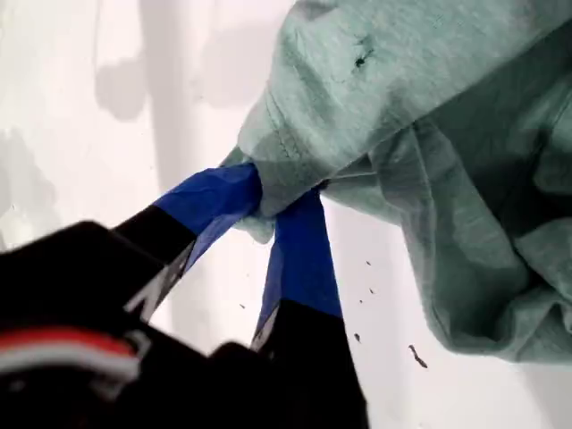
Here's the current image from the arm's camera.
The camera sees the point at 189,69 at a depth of 32.4 cm.
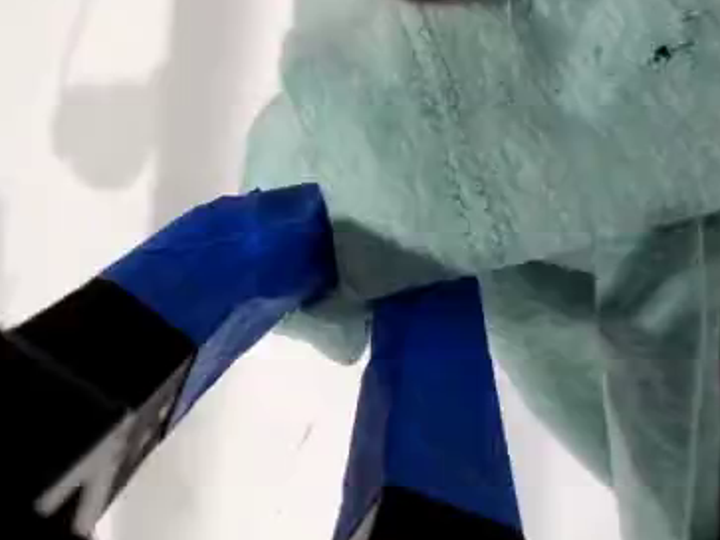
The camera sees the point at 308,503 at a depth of 36.5 cm.
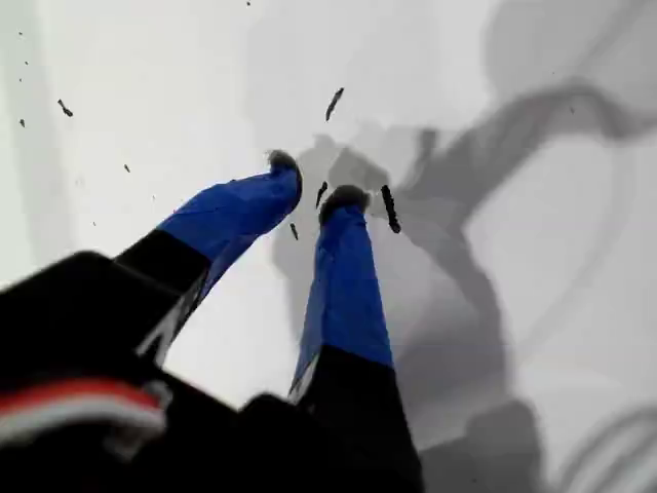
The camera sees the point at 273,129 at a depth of 18.4 cm.
